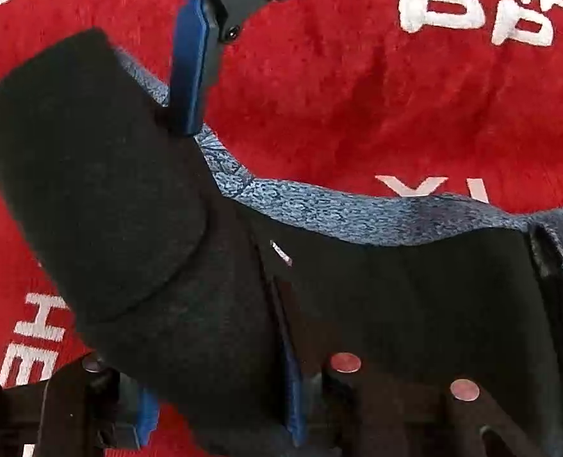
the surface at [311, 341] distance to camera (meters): 0.095
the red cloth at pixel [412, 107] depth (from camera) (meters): 0.281
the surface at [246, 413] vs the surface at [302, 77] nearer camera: surface at [246, 413]
